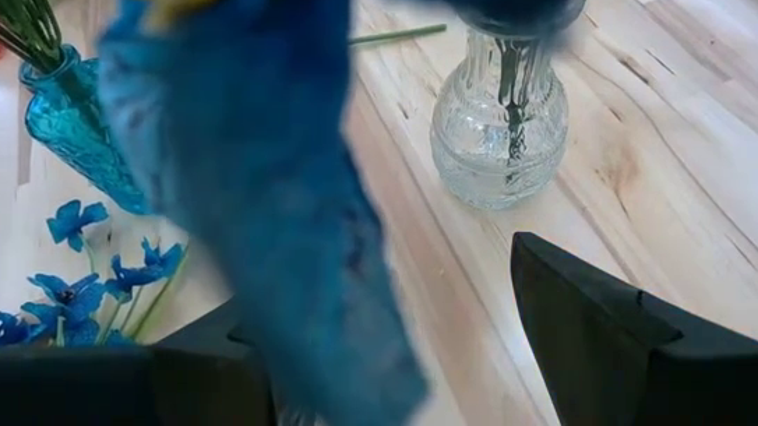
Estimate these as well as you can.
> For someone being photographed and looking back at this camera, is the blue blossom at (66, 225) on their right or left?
Right
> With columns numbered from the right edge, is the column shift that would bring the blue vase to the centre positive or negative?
Negative
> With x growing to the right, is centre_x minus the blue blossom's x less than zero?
No
